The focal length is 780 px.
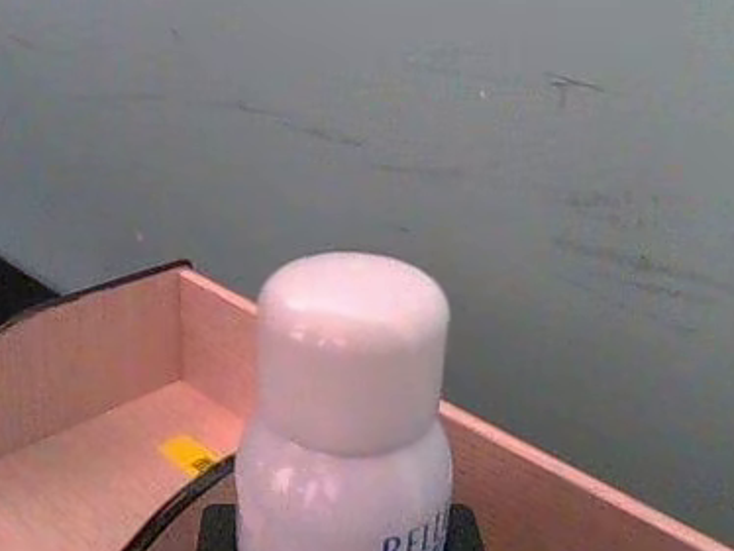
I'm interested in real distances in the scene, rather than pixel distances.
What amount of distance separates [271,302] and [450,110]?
219 millimetres

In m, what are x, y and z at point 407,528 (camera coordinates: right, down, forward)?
(0.007, 0.042, 0.129)

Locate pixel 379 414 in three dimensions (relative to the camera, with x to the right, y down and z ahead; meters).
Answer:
(0.002, 0.022, 0.121)

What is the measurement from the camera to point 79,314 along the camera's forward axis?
0.937 feet

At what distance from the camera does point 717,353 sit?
0.284 m

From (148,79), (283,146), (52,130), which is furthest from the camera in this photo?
(52,130)

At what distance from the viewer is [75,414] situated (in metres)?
0.299

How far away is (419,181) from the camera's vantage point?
345 millimetres

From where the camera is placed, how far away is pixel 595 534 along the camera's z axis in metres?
0.213

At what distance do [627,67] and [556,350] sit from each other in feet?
0.377

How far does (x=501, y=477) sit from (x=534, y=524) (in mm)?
16

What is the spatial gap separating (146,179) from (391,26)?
212 millimetres

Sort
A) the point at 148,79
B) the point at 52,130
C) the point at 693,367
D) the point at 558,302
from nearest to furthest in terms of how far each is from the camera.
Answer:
the point at 693,367
the point at 558,302
the point at 148,79
the point at 52,130

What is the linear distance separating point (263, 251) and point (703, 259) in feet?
0.744

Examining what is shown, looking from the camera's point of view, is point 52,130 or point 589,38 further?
point 52,130

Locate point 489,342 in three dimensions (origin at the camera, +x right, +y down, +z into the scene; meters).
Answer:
(0.053, 0.029, 0.346)

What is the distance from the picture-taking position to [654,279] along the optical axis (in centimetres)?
29.1

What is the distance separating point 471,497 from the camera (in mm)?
239

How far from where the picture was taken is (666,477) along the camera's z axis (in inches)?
12.24

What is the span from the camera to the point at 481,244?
0.333m

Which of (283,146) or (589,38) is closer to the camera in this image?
(589,38)

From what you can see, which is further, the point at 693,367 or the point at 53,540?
the point at 693,367

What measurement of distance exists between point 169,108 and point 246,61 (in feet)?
0.243
